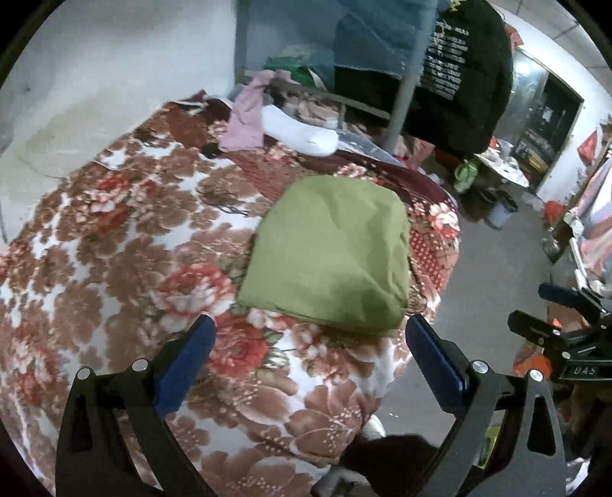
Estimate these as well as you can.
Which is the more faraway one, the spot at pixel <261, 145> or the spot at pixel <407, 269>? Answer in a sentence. The spot at pixel <261, 145> is deeper.
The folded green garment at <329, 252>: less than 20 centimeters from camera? No
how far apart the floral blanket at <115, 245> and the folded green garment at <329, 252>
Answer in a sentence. It's about 57.6 centimeters.
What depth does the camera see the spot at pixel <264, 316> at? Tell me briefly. 44.0 centimeters from the camera.
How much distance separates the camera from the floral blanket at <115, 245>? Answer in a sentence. It's roughly 49.2 centimeters from the lens.
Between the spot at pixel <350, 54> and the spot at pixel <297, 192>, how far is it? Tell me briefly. Just about 59.7 centimeters.
